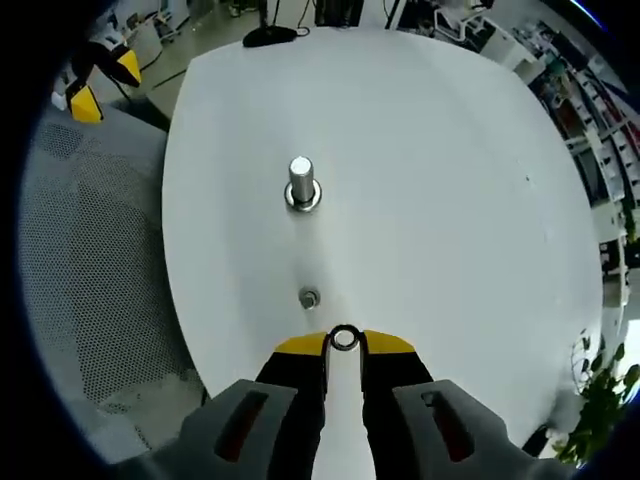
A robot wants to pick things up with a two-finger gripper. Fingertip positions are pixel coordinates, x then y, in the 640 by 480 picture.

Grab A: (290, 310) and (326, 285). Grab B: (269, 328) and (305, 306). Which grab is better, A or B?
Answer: A

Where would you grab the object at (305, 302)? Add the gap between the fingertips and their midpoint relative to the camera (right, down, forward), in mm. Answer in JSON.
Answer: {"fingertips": [[288, 323], [332, 275]], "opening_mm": 64, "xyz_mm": [-23, 58, 197]}

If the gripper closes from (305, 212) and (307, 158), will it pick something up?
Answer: Yes

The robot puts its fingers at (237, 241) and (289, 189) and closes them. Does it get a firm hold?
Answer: No

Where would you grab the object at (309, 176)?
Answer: [[279, 183], [325, 185]]

